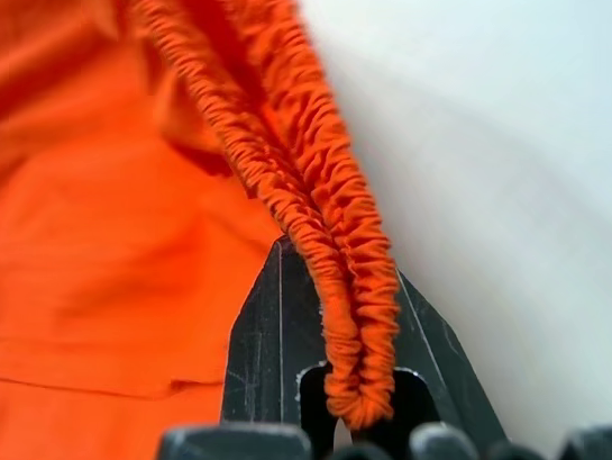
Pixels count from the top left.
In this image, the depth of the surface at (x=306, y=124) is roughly 7.1 cm.
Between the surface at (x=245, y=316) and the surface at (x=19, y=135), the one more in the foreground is the surface at (x=245, y=316).
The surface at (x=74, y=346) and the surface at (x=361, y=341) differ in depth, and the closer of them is the surface at (x=361, y=341).
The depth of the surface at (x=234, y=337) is 6.3 cm.
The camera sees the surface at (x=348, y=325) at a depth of 6.3 cm.
